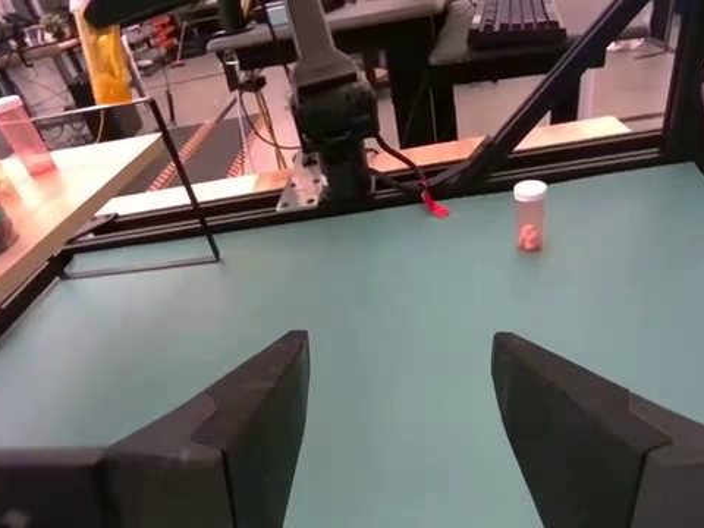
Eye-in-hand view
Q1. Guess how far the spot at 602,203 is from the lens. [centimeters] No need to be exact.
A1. 46 centimeters

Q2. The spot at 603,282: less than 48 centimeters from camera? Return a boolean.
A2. true

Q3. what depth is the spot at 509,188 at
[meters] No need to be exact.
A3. 0.51 meters

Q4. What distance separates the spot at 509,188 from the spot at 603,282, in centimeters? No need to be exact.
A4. 17 centimeters

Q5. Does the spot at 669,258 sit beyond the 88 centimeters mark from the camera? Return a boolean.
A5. false

